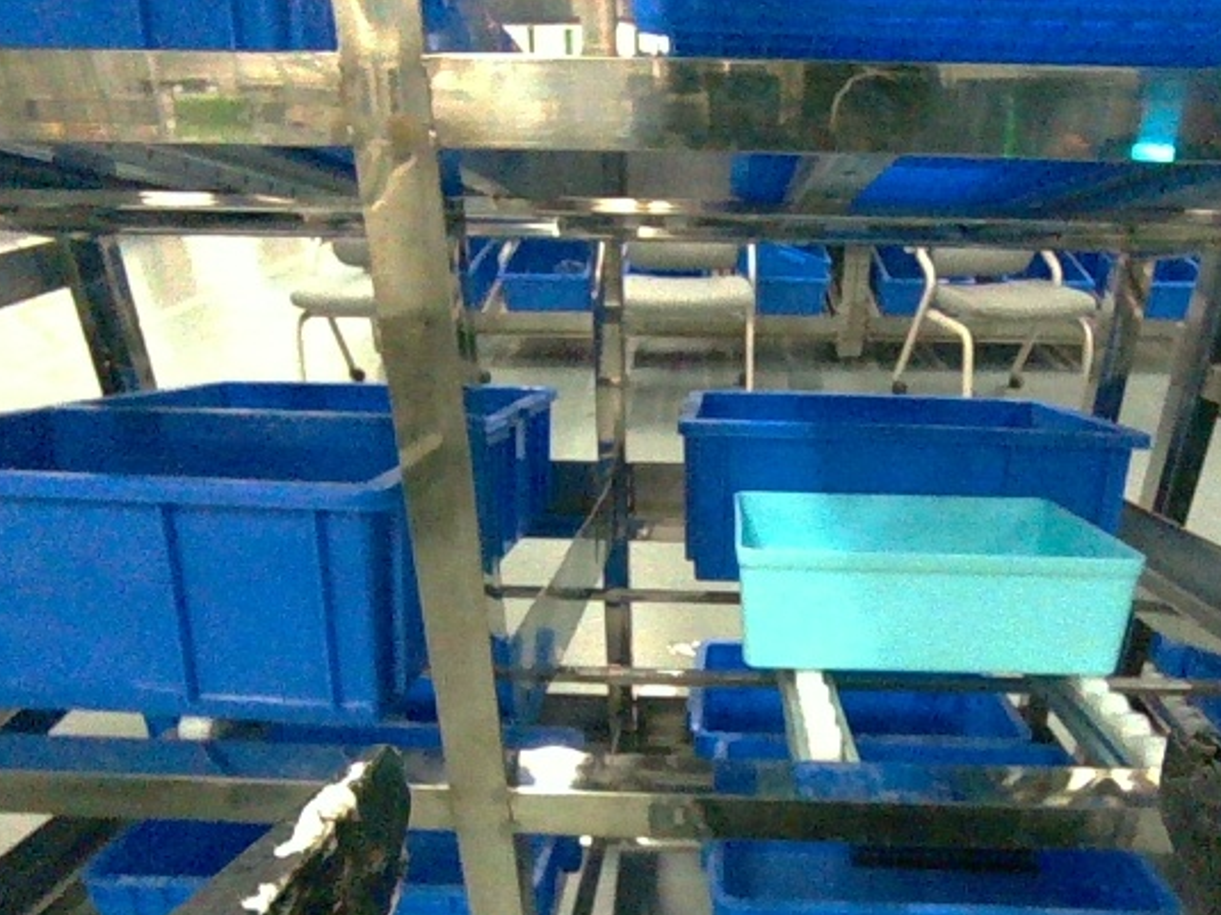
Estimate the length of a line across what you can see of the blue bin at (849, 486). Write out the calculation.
True size: about 45.1 cm
Edges: (685, 486), (1124, 486)
Apparent size = 1124 - 685 = 439 px
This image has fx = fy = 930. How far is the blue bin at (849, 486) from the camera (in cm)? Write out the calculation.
Distance = focal length * true size / apparent size = 930 * 45.1 / 439 = 95.5 cm
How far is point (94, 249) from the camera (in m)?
1.141
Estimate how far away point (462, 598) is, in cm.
51.3
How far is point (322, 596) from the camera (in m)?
0.595
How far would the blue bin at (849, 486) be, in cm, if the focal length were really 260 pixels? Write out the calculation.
Distance = focal length * true size / apparent size = 260 * 45.1 / 439 = 26.7 cm
